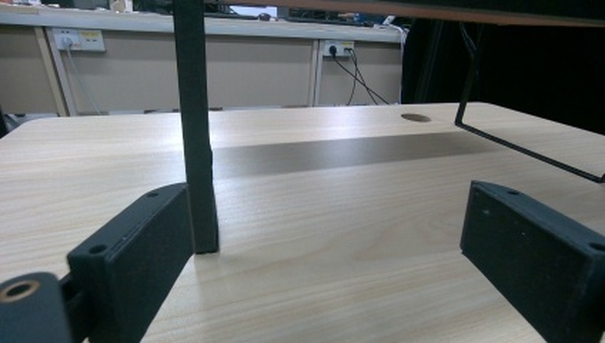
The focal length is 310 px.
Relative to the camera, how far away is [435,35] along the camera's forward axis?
3.880ft

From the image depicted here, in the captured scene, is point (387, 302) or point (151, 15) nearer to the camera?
point (387, 302)

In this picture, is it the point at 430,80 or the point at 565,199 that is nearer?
the point at 565,199

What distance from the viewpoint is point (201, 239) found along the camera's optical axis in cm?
15.0

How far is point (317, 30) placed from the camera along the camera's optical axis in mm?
1469

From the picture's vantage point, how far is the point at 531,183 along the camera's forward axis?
249 mm

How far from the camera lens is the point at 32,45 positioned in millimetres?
1171

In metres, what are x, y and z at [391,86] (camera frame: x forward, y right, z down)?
(1.738, 0.503, -0.482)

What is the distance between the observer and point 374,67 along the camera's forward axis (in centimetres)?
165.8

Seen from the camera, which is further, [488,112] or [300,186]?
[488,112]

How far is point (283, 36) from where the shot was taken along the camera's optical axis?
1.416m

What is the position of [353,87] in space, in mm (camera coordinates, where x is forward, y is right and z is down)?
(1659, 273, -451)

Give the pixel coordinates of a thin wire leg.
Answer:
[522,150]

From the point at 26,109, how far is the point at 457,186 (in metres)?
1.628

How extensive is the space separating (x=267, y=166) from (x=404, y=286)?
139 millimetres

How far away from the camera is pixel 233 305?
0.125m

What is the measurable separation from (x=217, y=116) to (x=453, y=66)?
1198 mm

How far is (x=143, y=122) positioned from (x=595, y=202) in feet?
1.349
